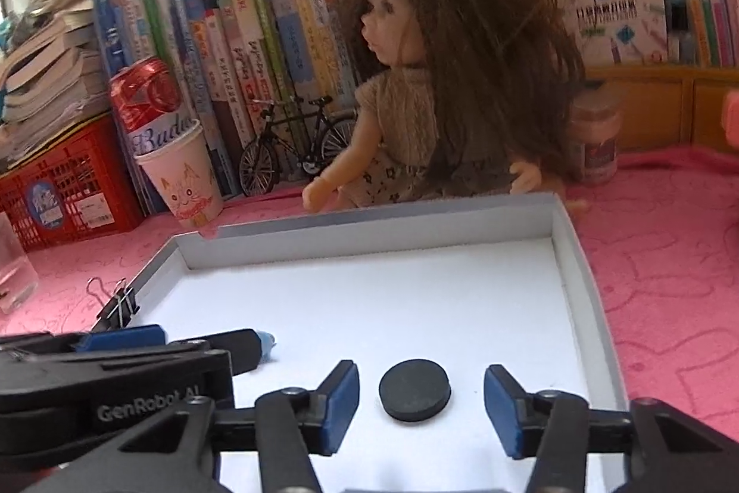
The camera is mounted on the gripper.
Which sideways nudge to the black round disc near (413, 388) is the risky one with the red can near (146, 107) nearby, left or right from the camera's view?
left
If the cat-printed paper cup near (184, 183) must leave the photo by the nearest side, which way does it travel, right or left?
left
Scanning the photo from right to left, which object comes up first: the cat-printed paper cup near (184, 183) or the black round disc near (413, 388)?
the black round disc
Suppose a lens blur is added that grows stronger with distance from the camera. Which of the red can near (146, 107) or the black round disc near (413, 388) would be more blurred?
the red can
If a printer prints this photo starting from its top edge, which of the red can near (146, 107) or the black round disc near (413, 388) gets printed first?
the red can
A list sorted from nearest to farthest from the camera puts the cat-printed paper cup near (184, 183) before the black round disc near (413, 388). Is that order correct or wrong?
wrong
